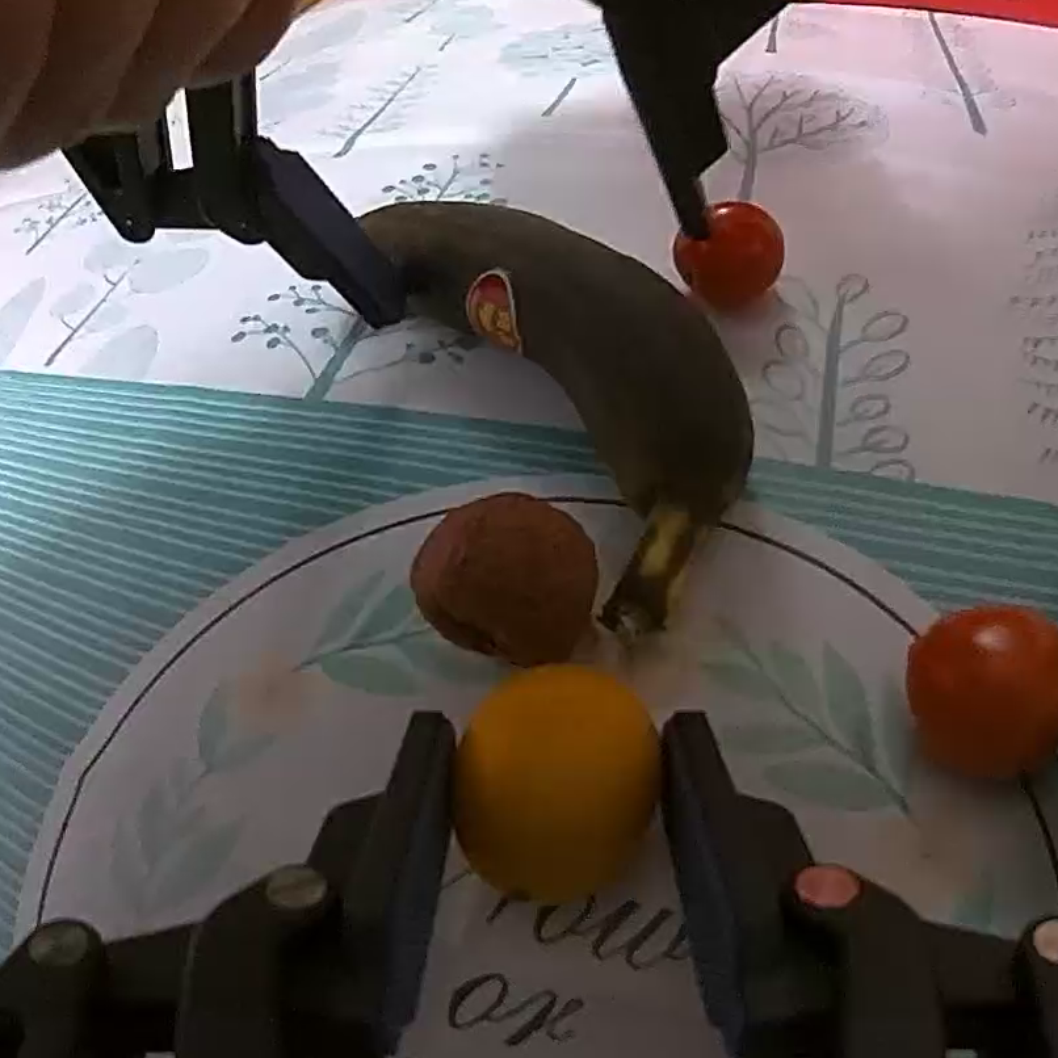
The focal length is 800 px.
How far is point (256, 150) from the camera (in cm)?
14.7
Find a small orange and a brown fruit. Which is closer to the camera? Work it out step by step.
Small orange: pixel (555, 780), depth ≈ 10.5 cm
Brown fruit: pixel (504, 578), depth ≈ 13.2 cm
Compare the depths: 10.5 < 13.2
Closer to the camera: small orange
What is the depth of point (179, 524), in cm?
18.4
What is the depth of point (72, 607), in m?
0.174
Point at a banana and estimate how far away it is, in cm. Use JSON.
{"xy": [629, 347], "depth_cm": 15.7}
